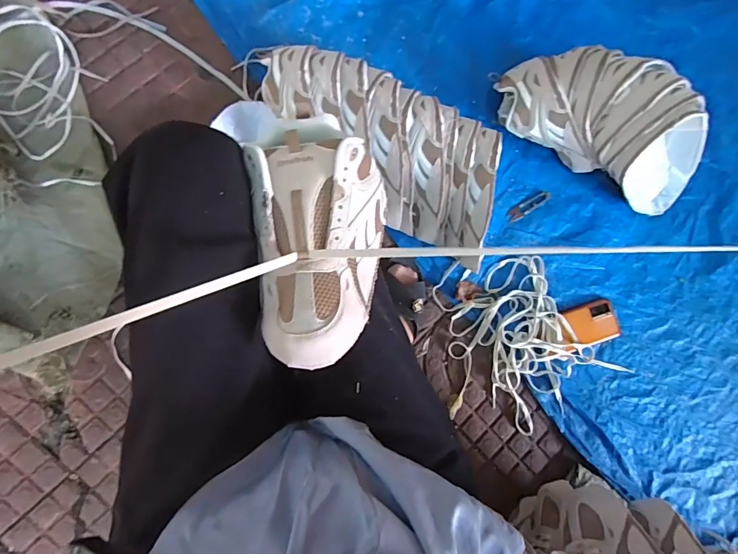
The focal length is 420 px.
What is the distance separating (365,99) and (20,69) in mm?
576

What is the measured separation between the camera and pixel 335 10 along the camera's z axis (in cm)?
82.5

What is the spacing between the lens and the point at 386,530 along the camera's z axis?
0.319 m

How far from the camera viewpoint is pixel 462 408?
2.570 ft

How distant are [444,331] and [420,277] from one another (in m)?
0.113

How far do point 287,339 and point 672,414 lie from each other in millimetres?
836

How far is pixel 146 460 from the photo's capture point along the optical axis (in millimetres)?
355

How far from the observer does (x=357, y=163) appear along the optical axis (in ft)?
1.315

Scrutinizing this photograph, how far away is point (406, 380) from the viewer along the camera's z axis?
41.4cm

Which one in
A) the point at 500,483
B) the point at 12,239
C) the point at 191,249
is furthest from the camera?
the point at 500,483

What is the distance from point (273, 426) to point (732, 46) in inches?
48.43

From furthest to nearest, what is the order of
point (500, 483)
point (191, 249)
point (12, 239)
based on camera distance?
point (500, 483) > point (12, 239) > point (191, 249)

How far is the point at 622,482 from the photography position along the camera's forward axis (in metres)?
0.795

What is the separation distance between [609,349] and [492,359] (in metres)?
0.244

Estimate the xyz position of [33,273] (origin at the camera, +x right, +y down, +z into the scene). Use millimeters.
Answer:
(-517, -6, 645)

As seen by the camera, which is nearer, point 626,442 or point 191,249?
point 191,249

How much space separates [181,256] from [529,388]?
26.97 inches

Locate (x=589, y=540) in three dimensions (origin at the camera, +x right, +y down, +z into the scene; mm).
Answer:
(266, 317, 517)

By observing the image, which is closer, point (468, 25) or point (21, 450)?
point (21, 450)

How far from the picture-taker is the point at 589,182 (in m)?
0.864

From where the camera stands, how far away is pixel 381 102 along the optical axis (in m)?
0.657

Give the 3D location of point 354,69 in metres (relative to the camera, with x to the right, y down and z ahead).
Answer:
(-0.023, -0.325, 0.664)

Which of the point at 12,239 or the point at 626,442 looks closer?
the point at 12,239
